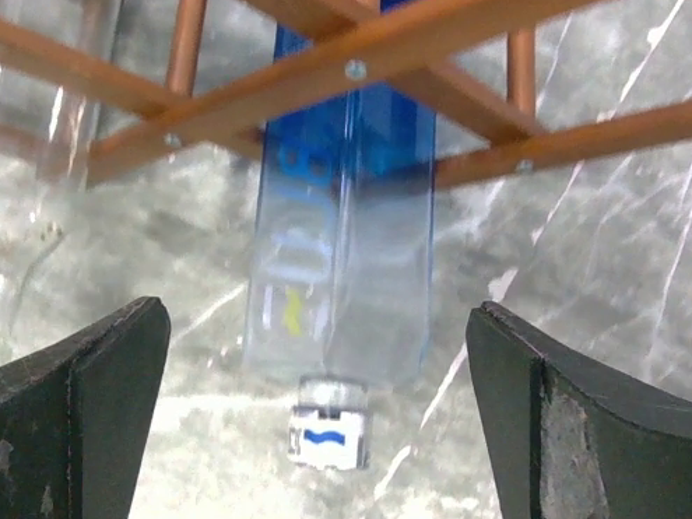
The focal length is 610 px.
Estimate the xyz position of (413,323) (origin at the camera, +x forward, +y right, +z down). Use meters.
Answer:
(0.259, 0.028, 0.027)

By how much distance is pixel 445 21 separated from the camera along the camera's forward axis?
0.556ft

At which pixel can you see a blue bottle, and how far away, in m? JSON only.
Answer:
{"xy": [346, 186], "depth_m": 0.238}

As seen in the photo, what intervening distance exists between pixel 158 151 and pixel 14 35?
3.06 inches

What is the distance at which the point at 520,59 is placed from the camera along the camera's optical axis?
273 millimetres

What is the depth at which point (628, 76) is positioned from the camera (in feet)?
1.217

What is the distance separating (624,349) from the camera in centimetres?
33.4

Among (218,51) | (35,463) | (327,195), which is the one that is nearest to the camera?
(35,463)

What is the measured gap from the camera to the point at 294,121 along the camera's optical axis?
258 mm

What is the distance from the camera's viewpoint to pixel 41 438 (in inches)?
3.48

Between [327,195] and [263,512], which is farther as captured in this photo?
[263,512]

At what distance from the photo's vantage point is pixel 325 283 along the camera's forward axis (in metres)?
0.231

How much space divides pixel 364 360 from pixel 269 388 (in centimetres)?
9.4

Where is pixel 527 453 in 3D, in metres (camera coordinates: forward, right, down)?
(0.103, 0.031, 0.033)

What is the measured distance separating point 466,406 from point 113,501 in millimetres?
236

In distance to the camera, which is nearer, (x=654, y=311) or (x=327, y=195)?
(x=327, y=195)

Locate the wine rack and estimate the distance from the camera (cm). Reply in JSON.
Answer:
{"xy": [520, 11], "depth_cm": 16.2}

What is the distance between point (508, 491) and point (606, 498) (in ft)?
0.148

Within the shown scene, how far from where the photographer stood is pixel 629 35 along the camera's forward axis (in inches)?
14.86
